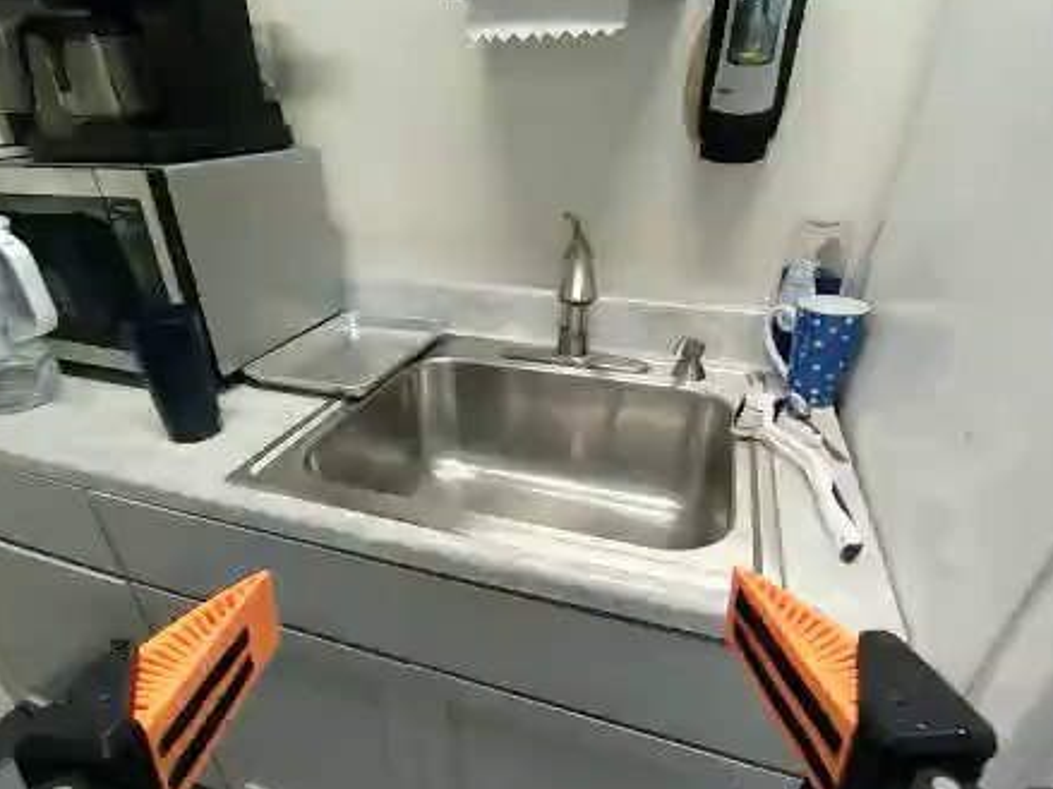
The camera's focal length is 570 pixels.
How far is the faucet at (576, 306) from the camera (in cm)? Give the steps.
Real size ≈ 20.2 cm
Edge pixels: (575, 356), (580, 227)
Size in the image = √((580 - 575)² + (356 - 227)²) = 129 px
Distance from the camera = focal length · real size / size in the image = 570 · 20.2 / 129 = 89.3 cm
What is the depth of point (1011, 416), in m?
0.373
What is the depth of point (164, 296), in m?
0.774
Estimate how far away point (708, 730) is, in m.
0.575
